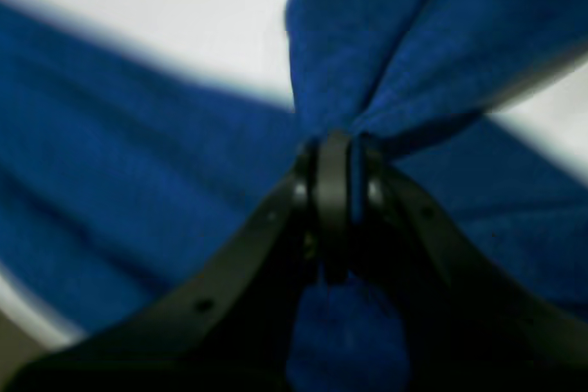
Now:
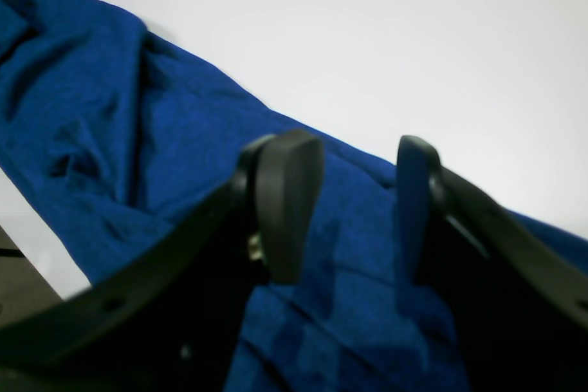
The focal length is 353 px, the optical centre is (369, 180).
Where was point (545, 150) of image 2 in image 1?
[569, 131]
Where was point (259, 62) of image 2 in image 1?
[196, 42]
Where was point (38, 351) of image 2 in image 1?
on the gripper
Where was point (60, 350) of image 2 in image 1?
on the gripper
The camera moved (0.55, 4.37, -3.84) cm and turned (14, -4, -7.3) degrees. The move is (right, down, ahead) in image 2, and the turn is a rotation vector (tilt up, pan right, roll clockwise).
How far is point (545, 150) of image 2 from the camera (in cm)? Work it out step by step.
Same point in image 1: (569, 131)
Lens distortion: small
Corrected for the turn = (569, 131) rotated by (-14, 4, 7.3) degrees = (603, 246)
Disparity in y = 246 - 150 = 96 px
Pixels from centre = 246 - 180 = 66 px
Depth = (focal length · move down - pixels from centre · move ahead) / disparity = (353 · 4.37 - 66 · (-3.84)) / 96 = (1542.61 - (-253.44)) / 96 = 1796.05 / 96 = 18.7 cm
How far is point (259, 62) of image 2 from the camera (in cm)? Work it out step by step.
Same point in image 1: (196, 42)
Lens distortion: small
Corrected for the turn = (196, 42) rotated by (-14, 4, 7.3) degrees = (248, 120)
Disparity in y = 120 - 62 = 58 px
Pixels from centre = 120 - 180 = -60 px
Depth = (focal length · move down - pixels from centre · move ahead) / disparity = (353 · 4.37 - (-60) · (-3.84)) / 58 = (1542.61 - 230.4) / 58 = 1312.21 / 58 = 22.6 cm
